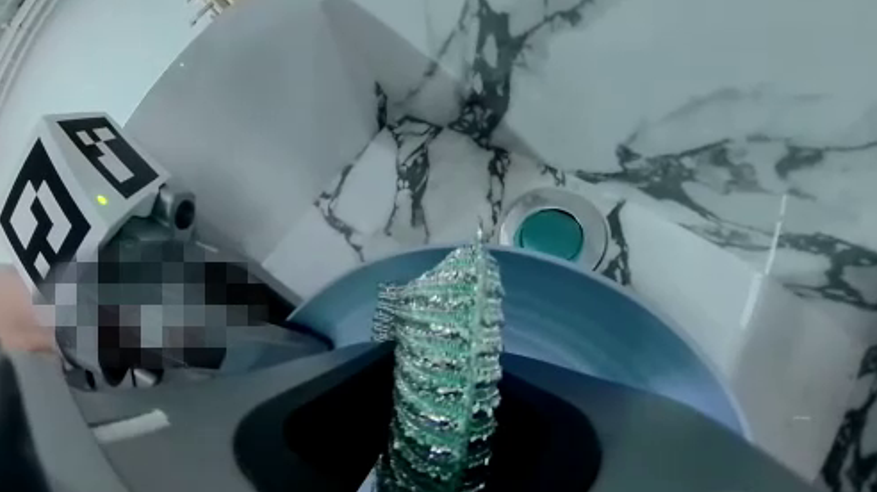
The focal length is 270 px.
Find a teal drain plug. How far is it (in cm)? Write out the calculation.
Pixel: (557, 234)
Endpoints: (523, 223), (582, 240)
Span in pixels = √((582 − 523)² + (240 − 223)²) = 61 px
Actual span ≈ 3.4 cm
Depth = focal length × actual span ÷ span in pixels = 270 × 3.4 ÷ 61 = 15.0 cm
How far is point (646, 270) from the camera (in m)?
0.110
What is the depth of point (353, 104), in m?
0.236
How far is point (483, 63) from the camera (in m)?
0.127
